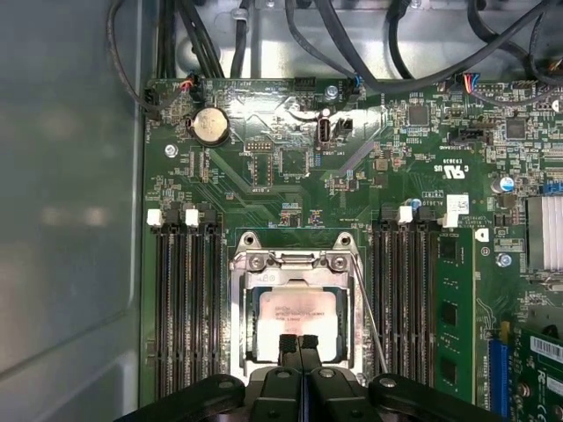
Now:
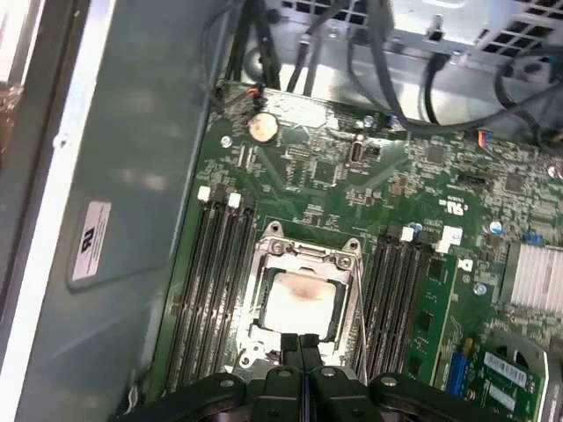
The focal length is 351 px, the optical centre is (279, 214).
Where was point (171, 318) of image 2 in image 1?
[149, 372]
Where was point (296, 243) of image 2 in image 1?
[278, 253]
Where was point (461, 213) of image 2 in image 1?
[462, 176]
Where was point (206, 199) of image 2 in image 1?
[158, 223]
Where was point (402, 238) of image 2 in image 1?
[401, 220]
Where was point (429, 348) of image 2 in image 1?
[462, 345]
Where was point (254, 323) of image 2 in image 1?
[248, 357]
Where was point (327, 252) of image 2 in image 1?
[316, 255]
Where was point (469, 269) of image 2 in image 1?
[486, 239]
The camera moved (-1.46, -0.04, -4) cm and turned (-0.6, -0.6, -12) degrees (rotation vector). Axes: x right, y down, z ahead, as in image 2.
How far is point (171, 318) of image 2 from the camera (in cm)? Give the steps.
Match in image 1: (149, 372)
Lens distortion: small
With the camera's turn undone = (149, 372) rotated by (0.6, 0.6, 12) degrees = (124, 337)
Parallax in x = 124 - 171 = -47 px
Pixels from centre = 124 - 279 = -155 px
Depth = (focal length * move right - pixels from centre * move ahead) / parallax = (351 * (-1.46) - (-155) * (-4)) / (-47) = (-512.46 - 620) / (-47) = -1132.46 / (-47) = 24.1 cm
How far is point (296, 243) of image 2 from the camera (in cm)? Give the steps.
Match in image 1: (278, 253)
Lens distortion: small
With the camera's turn undone = (278, 253) rotated by (0.6, 0.6, 12) degrees = (274, 249)
Parallax in x = 274 - 296 = -22 px
Pixels from centre = 274 - 279 = -5 px
Depth = (focal length * move right - pixels from centre * move ahead) / parallax = (351 * (-1.46) - (-5) * (-4)) / (-22) = (-512.46 - 20) / (-22) = -532.46 / (-22) = 24.2 cm
